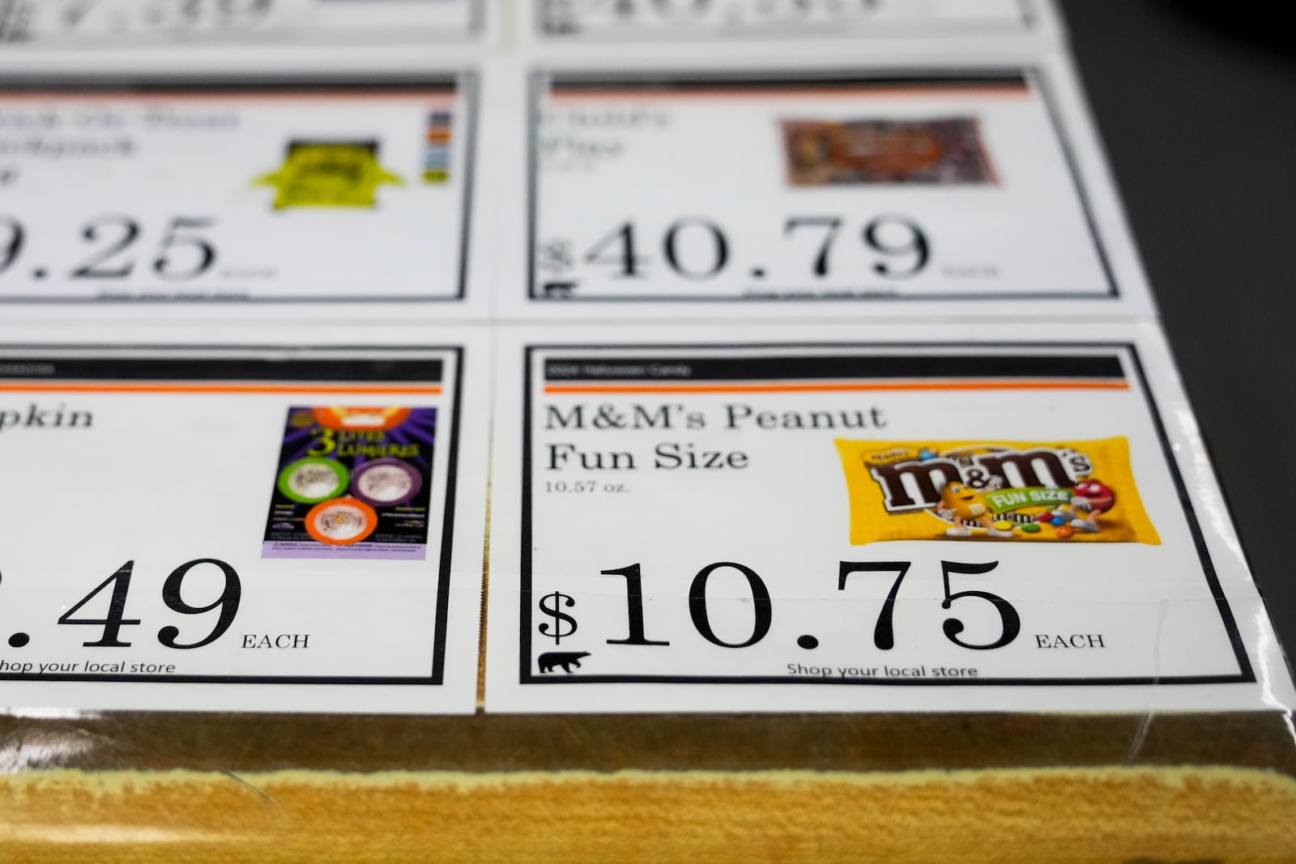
Input: Camera-wise, the price tag at <823, 190> or the spot at pixel <1189, 727>, which is closer?
Output: spot at pixel <1189, 727>
Input: If I'm looking through this camera, how far away is the spot at pixel <303, 416>, in millimeters? Digits only.
Output: 247
Input: Roughly how far is the price tag at <823, 190> from the spot at pixel <931, 307> in the actual scene, in millimeters? Digits only.
Output: 29
Input: depth from camera for the spot at pixel <931, 307>
Use millimeters. Digits only.
Output: 260
